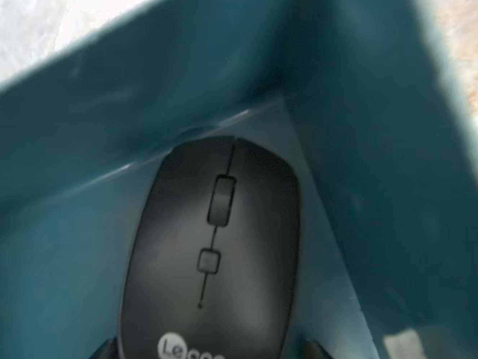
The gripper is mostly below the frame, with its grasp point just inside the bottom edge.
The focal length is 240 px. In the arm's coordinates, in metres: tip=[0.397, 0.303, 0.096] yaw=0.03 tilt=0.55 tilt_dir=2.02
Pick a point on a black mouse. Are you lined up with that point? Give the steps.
Black mouse: at (207, 303)
Spot straight below the gripper: (216, 354)
Offset right in the picture ≈ 0.001 m
Offset up in the picture ≈ 0.024 m
Picture right, in the arm's axes = (cos(yaw), sin(yaw)) = (cos(0.03), sin(0.03)) = (1.000, 0.030)
Picture up, in the arm's axes = (-sin(yaw), cos(yaw)) = (-0.030, 1.000)
Move = offset right × picture right + offset up × picture up = 0.001 × (1.000, 0.030) + 0.024 × (-0.030, 1.000) = (0.000, 0.024) m
Target = tip + move = (0.397, 0.303) + (0.000, 0.024) = (0.397, 0.327) m
Length of the move = √(0.000² + 0.024²) = 0.024 m
Lined up (within 0.02 m)? 0.024 ≥ 0.02, so no
